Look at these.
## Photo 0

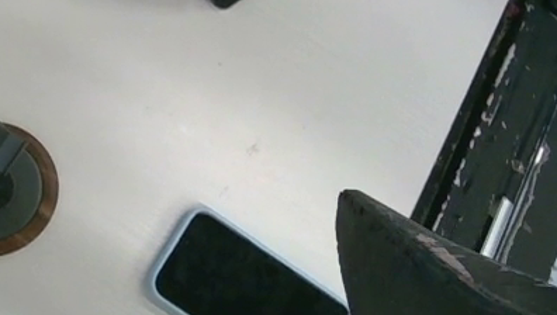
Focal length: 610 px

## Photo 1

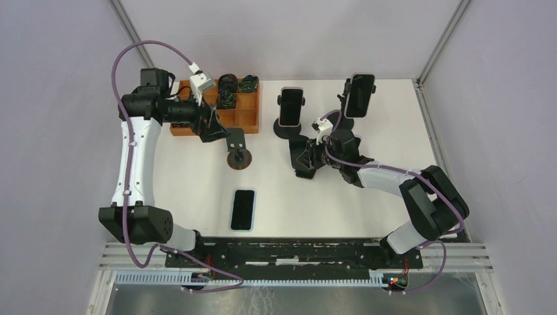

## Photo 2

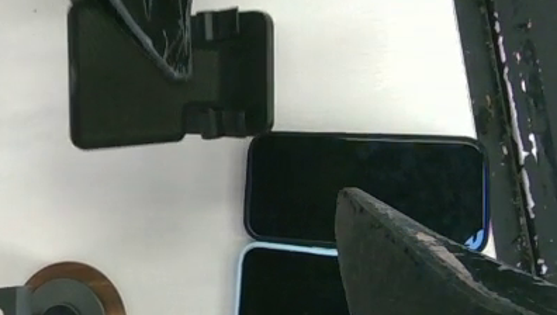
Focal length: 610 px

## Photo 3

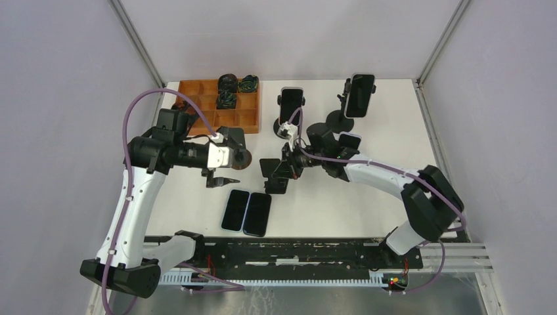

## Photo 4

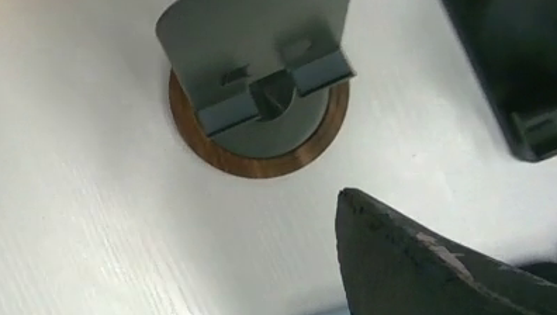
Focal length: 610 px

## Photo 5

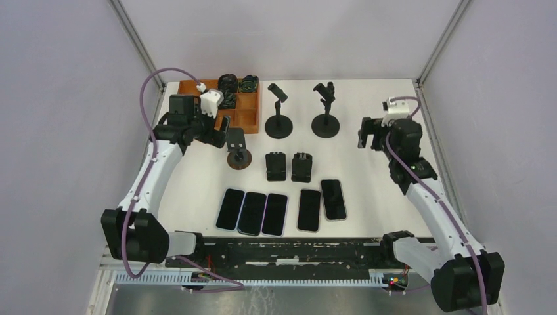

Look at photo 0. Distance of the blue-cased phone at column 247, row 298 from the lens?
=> 451mm
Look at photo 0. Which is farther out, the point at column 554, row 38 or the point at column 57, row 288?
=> The point at column 554, row 38
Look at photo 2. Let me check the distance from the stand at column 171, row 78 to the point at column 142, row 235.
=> 179mm
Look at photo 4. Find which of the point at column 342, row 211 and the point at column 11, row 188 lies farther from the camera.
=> The point at column 11, row 188
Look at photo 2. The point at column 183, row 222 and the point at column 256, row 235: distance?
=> 56mm
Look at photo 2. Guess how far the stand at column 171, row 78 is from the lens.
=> 296mm
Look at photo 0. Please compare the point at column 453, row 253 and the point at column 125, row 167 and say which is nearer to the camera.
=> The point at column 453, row 253
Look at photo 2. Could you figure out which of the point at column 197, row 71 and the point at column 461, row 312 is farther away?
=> The point at column 197, row 71
